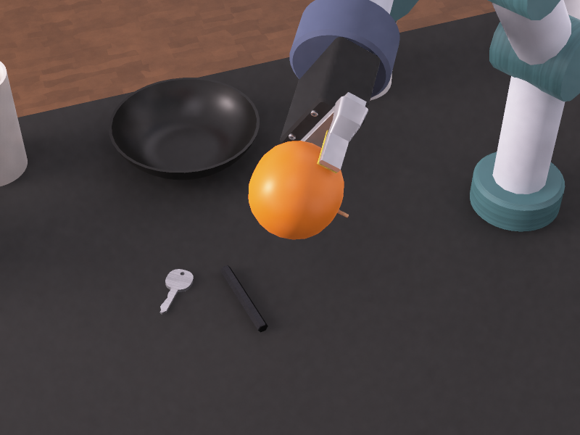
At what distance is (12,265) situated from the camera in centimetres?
93.4

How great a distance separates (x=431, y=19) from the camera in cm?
281.2

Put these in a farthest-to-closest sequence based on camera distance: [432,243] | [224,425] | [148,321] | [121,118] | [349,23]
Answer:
[121,118]
[432,243]
[148,321]
[224,425]
[349,23]

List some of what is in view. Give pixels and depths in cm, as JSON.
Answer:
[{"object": "key", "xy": [176, 286], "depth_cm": 91.1}]

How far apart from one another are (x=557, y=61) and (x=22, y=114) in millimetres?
1899

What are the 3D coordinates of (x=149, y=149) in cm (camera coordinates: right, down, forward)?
(-14.3, -6.9, 104.5)

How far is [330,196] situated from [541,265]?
354 millimetres

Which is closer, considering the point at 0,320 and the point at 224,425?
the point at 224,425

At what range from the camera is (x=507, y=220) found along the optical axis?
955mm

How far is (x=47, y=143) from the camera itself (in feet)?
3.47

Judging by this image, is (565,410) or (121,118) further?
(121,118)

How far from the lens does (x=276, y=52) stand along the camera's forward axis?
2700mm

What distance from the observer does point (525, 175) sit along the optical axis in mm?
937

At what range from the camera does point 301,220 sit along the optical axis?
2.131 ft

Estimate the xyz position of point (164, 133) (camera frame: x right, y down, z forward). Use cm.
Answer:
(-13.1, -8.8, 106.4)

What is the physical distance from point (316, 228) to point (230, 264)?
287 millimetres

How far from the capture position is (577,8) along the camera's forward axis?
1.11m

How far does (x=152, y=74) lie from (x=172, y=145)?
1.62 meters
